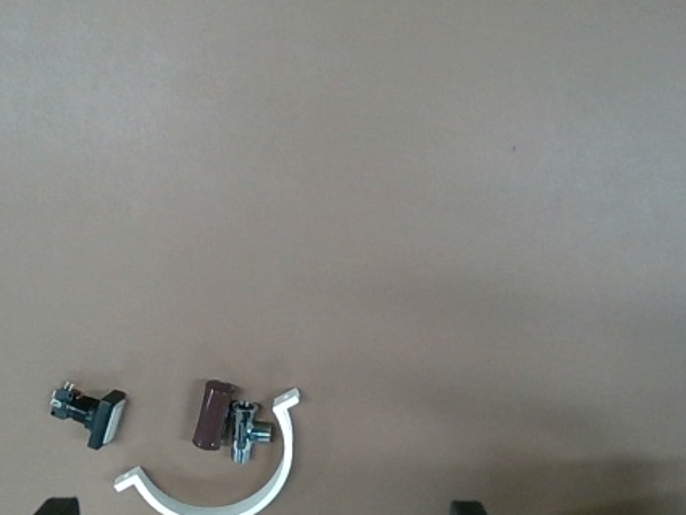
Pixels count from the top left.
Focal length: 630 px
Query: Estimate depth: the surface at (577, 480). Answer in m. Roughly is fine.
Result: The surface at (577, 480) sits about 0.65 metres away.
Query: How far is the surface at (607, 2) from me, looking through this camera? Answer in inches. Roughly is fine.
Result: I'd estimate 23 inches.
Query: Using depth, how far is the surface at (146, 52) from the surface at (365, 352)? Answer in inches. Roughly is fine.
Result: They're about 13 inches apart.
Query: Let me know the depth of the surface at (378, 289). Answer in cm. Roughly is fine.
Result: 60 centimetres or so.
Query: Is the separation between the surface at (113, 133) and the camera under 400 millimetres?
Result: No
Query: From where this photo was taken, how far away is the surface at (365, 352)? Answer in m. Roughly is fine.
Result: About 0.61 metres from the camera.
